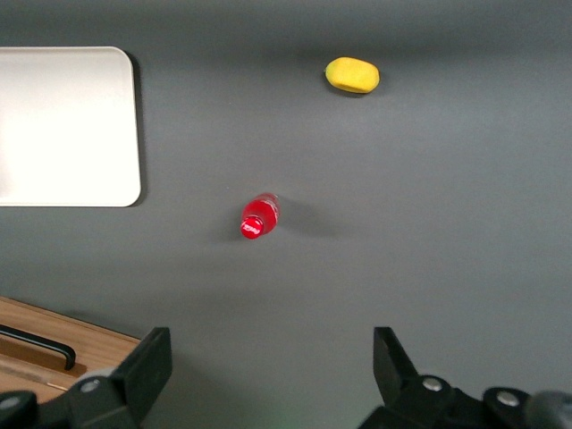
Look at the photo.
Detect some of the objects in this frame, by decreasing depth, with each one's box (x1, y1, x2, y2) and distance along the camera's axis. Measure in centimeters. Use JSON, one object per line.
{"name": "white tray", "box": [0, 47, 140, 206], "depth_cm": 58.6}
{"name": "yellow lemon", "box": [325, 57, 380, 94], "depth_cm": 53.1}
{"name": "wooden drawer box", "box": [0, 297, 139, 403], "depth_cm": 52.9}
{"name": "red bottle", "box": [240, 193, 280, 240], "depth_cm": 45.2}

